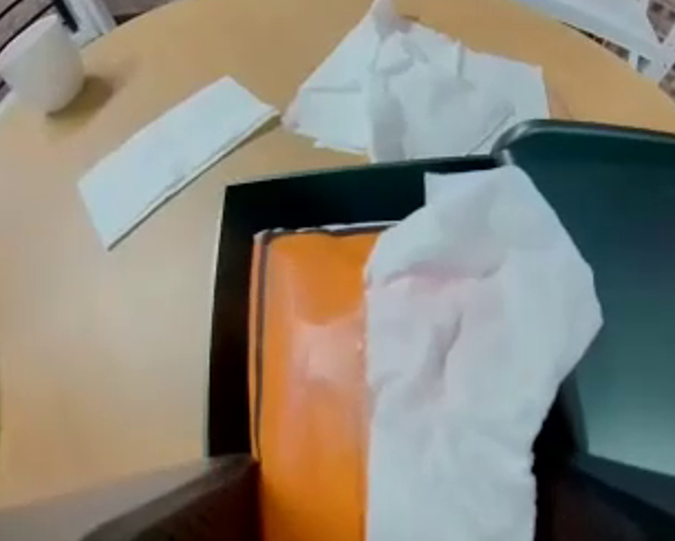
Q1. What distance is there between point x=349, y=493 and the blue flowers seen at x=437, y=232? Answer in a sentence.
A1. I'd need a view that shows the blue flowers, and this one doesn't.

Q2. Depth of the orange tissue pack from the viewer? Answer in a sentence.
A2. Relative to the camera, the orange tissue pack sits at a depth of 0.076 m.

